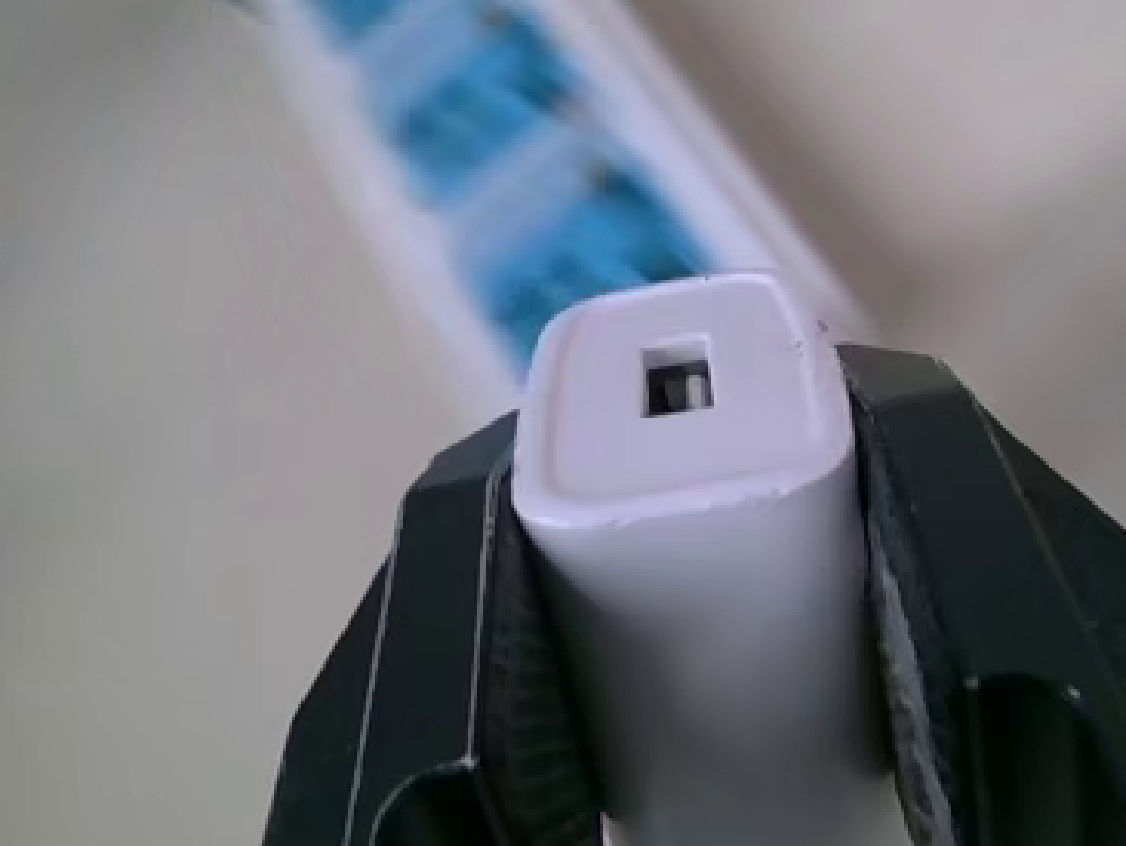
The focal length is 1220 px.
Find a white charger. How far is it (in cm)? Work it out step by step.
Position in the image: (684, 484)
Opposite edges: (572, 667), (860, 614)
Size in the image = sqrt((860 - 572)^2 + (667 - 614)^2) = 293 px
Physical size: about 1.9 cm
Distance from the camera = focal length * physical size / size in the image = 1220 * 1.9 / 293 = 7.9 cm
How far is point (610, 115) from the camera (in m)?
0.183
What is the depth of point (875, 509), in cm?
7.6
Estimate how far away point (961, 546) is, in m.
0.066
